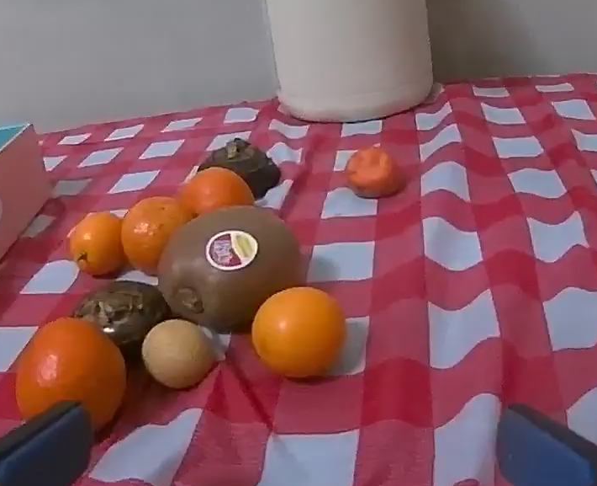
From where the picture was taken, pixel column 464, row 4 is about 20.3 inches away.
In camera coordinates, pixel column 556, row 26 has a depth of 20.1 inches.
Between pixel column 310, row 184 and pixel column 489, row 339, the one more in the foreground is pixel column 489, row 339.
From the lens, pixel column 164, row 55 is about 22.7 inches away.
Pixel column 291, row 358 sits 8.0 inches from the camera.
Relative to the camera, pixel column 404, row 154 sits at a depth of 15.0 inches.
